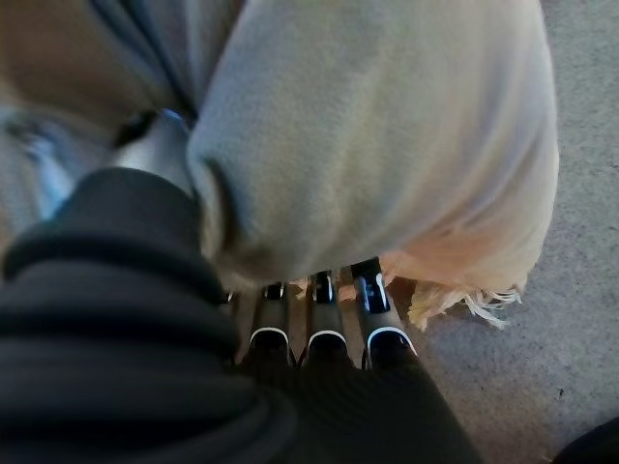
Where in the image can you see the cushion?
(387,127)

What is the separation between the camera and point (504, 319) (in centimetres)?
27.5

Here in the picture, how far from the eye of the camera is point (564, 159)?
26.8 cm
